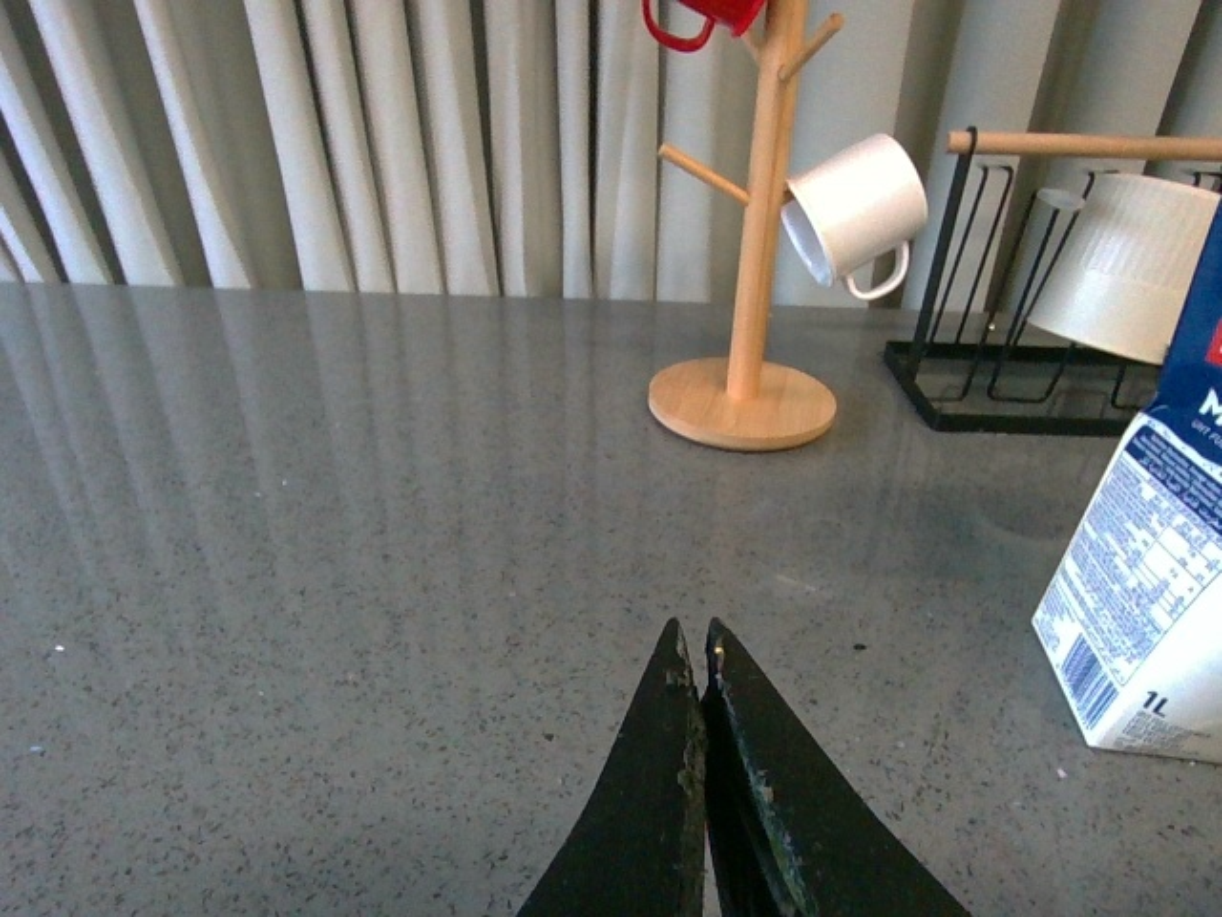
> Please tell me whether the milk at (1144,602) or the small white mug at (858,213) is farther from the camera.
The small white mug.
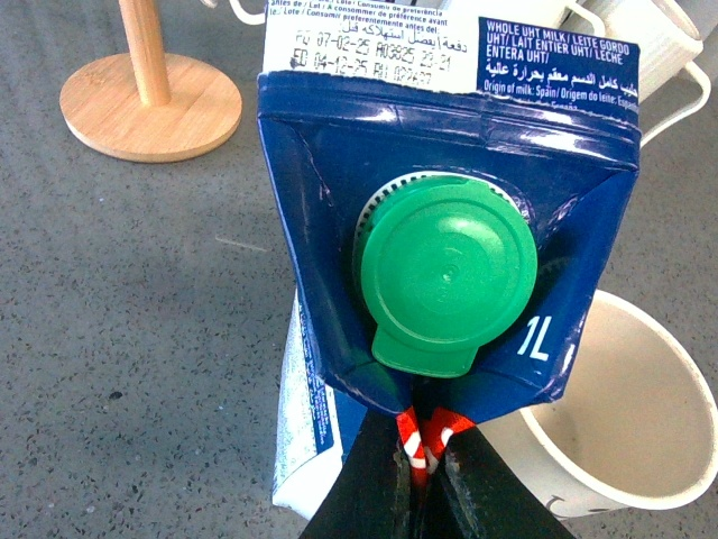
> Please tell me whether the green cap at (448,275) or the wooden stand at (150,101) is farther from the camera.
The wooden stand.
